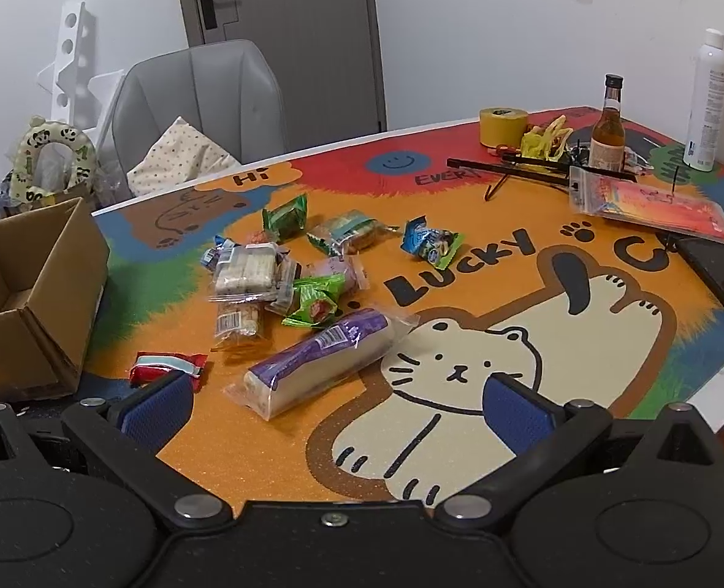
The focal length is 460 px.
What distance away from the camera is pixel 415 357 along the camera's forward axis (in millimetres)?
354

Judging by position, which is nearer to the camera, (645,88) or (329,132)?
(645,88)

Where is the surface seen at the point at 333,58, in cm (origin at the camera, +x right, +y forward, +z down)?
(-12.6, 196.8, -111.0)

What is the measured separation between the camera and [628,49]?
2.458ft

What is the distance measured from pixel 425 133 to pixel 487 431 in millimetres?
580

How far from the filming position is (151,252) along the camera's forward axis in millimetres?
516

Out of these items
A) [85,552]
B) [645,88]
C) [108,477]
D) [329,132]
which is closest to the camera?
[85,552]

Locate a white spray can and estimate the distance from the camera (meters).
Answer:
(708, 100), 0.519 meters

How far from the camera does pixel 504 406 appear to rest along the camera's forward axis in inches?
4.65

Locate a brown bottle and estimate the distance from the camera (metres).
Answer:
[608,127], 0.538 metres

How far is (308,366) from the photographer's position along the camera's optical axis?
31.8 centimetres

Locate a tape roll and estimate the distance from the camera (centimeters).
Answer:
[502, 127], 65.0 centimeters

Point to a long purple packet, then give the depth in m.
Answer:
[322,360], 0.322 m

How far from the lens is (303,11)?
1789mm

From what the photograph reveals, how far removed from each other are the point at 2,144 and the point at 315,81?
5.113 ft

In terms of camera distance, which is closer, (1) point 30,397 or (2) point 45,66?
(1) point 30,397

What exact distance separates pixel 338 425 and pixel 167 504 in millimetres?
261

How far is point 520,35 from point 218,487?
49.75 inches

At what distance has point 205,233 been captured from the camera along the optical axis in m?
0.540

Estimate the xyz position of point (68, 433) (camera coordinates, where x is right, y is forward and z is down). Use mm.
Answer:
(-56, 73, 28)

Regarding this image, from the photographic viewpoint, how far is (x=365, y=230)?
47.3 centimetres
